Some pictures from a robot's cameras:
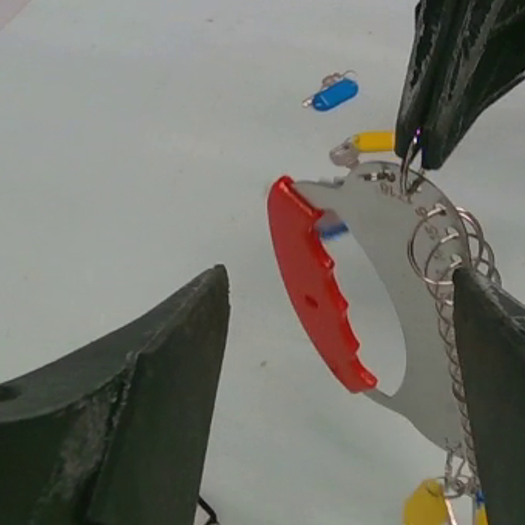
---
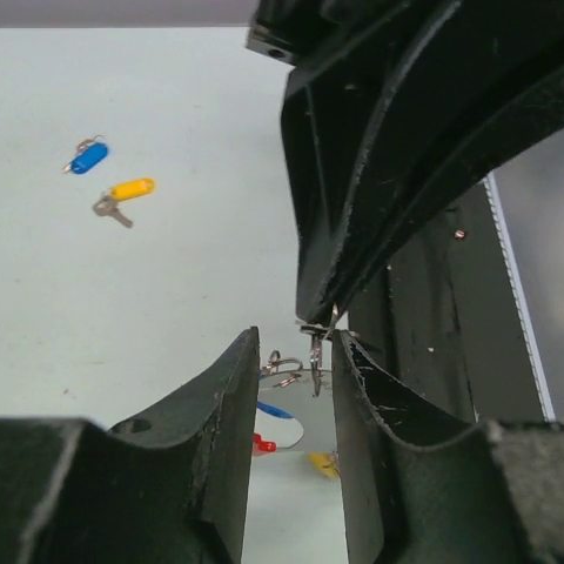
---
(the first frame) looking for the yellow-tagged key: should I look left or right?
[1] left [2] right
[2] right

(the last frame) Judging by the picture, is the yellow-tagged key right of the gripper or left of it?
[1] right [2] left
[2] left

